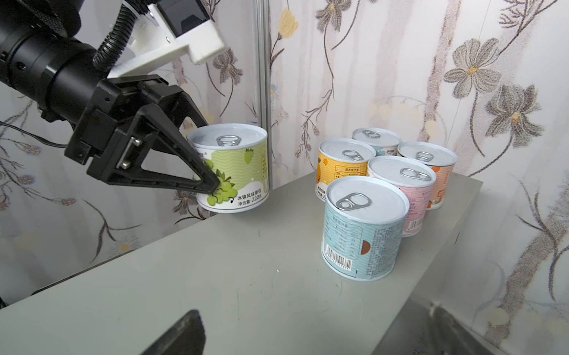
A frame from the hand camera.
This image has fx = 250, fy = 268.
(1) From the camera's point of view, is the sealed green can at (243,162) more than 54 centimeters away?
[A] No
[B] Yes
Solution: [A] No
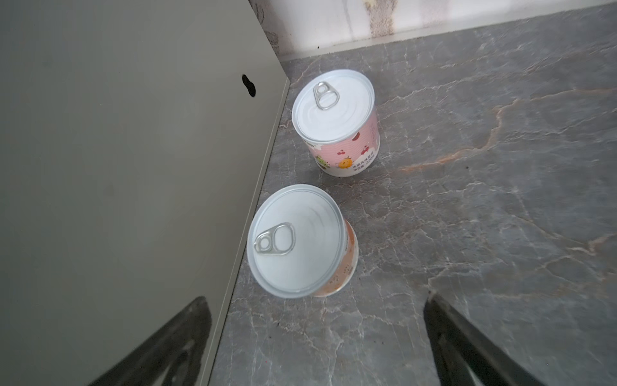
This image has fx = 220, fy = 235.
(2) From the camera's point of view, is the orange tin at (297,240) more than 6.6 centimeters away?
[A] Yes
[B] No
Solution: [A] Yes
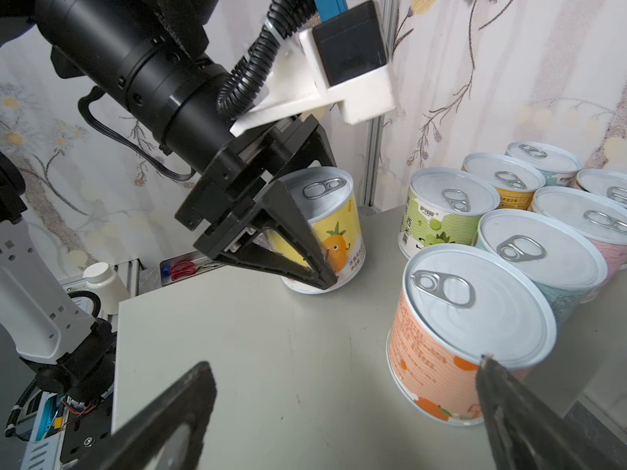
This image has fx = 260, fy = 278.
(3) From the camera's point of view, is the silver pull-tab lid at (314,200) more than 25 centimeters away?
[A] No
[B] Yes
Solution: [A] No
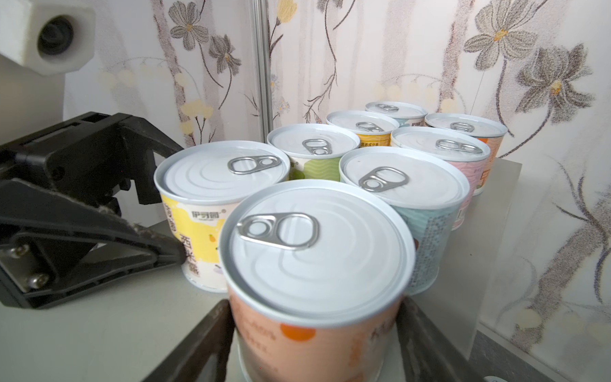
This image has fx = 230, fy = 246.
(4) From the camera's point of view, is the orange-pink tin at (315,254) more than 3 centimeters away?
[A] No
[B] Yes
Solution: [B] Yes
